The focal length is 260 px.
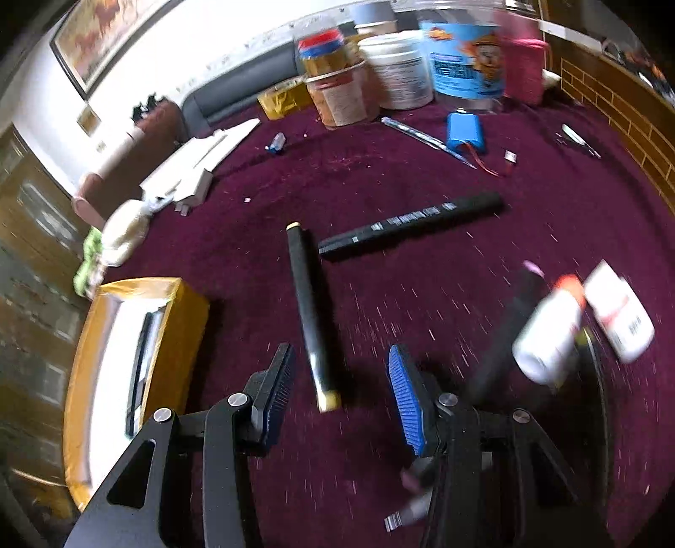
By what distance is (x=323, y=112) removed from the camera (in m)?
0.274

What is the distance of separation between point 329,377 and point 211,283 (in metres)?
0.152

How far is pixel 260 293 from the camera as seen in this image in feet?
0.643

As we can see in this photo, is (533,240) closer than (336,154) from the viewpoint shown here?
Yes

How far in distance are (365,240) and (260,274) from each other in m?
0.091

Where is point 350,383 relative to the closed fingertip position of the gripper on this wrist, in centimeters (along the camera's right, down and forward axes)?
(0.5, 2.0, 1.3)

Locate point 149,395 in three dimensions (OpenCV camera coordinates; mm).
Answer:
(-133, 78, 134)

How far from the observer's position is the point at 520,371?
0.112 m

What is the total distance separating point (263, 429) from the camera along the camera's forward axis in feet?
0.212

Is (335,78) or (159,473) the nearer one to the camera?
(159,473)

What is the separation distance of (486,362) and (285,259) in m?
0.162

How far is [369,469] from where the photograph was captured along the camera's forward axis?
0.114 meters

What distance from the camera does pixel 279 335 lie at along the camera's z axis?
0.173 metres

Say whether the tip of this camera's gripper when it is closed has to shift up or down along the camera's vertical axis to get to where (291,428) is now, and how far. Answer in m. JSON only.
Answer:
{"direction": "down", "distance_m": 0.050}

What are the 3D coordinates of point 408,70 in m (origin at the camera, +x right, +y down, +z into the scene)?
(0.083, -0.259, 0.224)

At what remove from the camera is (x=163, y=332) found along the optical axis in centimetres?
15.6

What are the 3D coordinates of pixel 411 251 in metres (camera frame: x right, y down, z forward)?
(0.050, -0.024, 0.172)

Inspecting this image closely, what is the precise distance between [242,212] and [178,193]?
0.504ft

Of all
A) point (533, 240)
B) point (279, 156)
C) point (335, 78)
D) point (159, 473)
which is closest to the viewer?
point (159, 473)

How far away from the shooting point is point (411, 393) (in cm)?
8.1

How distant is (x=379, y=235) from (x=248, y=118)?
0.490 meters

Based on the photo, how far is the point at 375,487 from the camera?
0.107 m

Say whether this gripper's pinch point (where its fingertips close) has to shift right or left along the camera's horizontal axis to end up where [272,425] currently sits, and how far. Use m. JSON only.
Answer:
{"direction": "left", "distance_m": 0.022}

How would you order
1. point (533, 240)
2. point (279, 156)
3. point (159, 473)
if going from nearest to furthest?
point (159, 473), point (533, 240), point (279, 156)

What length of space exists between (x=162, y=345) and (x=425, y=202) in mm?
228

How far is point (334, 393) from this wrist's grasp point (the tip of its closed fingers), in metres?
0.022

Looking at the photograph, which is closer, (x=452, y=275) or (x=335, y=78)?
(x=452, y=275)
